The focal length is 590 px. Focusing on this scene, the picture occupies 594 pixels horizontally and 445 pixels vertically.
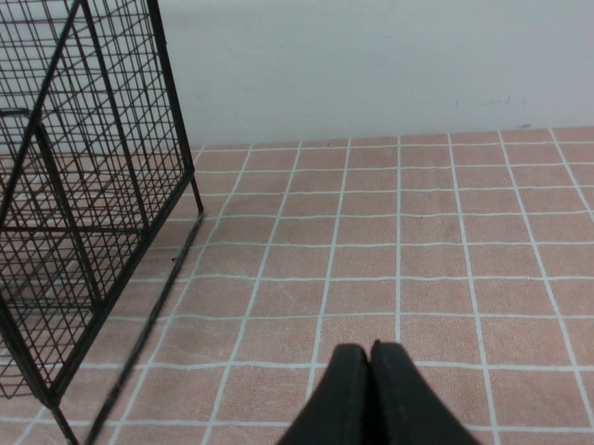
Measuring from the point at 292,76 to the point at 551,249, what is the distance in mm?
363

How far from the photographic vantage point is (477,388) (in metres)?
0.37

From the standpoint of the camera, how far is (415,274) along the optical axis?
0.48m

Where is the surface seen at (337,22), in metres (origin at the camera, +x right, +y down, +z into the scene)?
(0.045, -0.220, 0.652)

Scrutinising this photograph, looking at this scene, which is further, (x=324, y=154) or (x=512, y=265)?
(x=324, y=154)

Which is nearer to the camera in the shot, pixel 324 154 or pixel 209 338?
pixel 209 338

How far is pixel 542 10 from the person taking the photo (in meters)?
0.62

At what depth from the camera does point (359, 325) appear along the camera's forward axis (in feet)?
1.43

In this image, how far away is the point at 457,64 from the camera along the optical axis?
664 millimetres

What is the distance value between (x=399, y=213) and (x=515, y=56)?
0.818ft

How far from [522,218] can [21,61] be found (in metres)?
0.55

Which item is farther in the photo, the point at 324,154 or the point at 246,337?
the point at 324,154

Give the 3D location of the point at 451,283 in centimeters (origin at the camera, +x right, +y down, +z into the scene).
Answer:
(12.3, 4.9, 46.1)

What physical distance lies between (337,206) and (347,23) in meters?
0.21

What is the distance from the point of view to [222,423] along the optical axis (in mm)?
374

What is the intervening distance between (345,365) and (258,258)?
42.3 cm

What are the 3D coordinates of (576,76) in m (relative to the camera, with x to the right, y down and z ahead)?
(0.319, -0.167, 0.654)

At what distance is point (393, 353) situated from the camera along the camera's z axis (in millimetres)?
109

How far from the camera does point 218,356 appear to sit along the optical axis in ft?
1.39

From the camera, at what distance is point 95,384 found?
1.364 ft

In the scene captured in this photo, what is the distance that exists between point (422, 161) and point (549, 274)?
22.5cm
